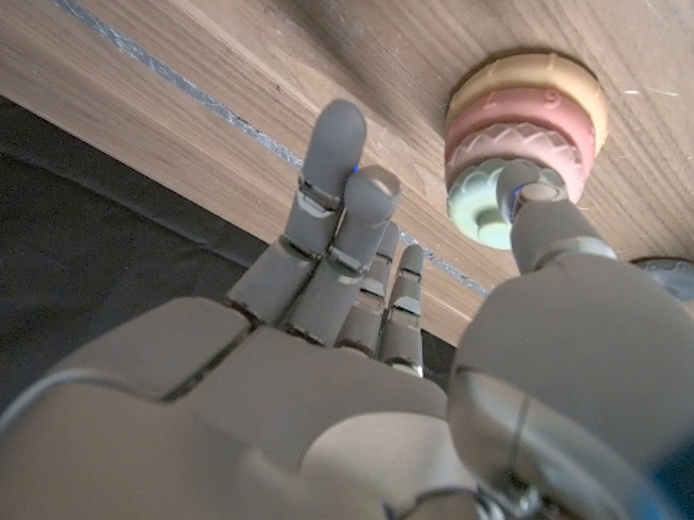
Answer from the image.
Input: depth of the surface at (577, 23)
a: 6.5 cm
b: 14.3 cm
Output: b
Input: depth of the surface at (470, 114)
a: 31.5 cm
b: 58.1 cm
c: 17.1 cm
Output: c
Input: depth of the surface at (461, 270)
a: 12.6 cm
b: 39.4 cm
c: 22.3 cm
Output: b
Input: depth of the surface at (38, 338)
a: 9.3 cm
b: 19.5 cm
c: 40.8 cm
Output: c
